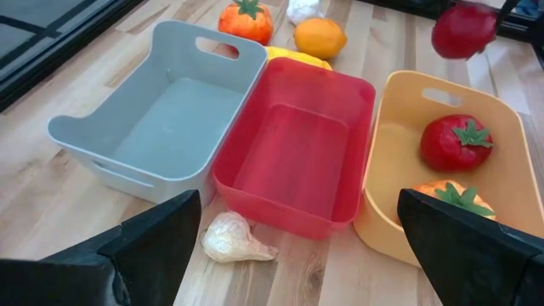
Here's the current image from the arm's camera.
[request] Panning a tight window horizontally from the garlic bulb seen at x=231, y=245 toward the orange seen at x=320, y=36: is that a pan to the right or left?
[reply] Right
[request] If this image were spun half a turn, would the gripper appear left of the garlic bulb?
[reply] Yes
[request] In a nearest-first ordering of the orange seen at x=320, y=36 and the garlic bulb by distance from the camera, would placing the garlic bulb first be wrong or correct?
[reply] Correct
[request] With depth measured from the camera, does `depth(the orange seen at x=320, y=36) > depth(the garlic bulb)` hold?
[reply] Yes
